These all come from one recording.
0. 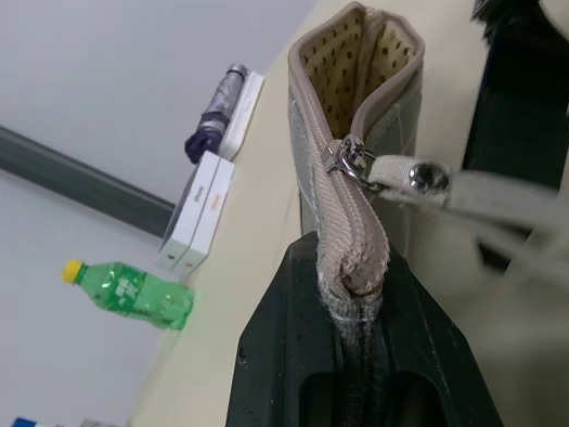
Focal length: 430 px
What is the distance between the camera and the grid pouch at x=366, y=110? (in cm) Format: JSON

{"result_cm": 11.9}

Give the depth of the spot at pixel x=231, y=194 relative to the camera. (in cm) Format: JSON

{"result_cm": 60.9}

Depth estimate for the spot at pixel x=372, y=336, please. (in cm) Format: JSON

{"result_cm": 6.3}

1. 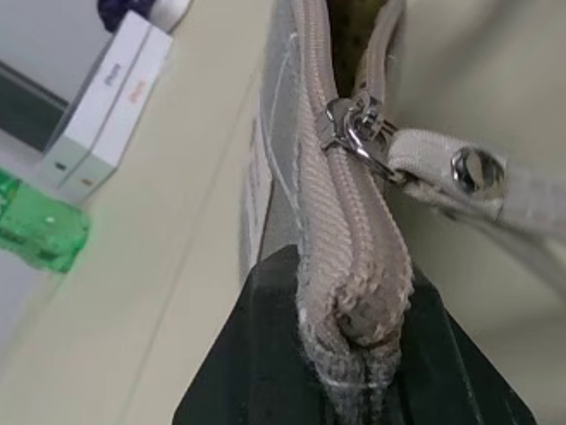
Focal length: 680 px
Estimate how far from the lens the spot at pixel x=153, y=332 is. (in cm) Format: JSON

{"result_cm": 31.8}

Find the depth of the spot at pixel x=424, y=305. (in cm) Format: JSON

{"result_cm": 7.5}

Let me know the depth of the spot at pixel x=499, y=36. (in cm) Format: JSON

{"result_cm": 20.0}

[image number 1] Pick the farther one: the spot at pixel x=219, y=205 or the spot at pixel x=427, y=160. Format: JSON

{"result": "spot at pixel x=219, y=205"}

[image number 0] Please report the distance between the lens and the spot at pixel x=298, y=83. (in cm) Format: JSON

{"result_cm": 12.7}

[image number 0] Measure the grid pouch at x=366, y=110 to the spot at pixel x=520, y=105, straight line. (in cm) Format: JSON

{"result_cm": 4.4}

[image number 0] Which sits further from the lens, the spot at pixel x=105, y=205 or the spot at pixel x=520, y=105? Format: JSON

{"result": "spot at pixel x=105, y=205"}

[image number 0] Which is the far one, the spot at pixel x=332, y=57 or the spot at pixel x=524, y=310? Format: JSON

{"result": "spot at pixel x=332, y=57"}

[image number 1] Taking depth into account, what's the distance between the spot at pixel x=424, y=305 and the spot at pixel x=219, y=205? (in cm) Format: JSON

{"result_cm": 26.0}

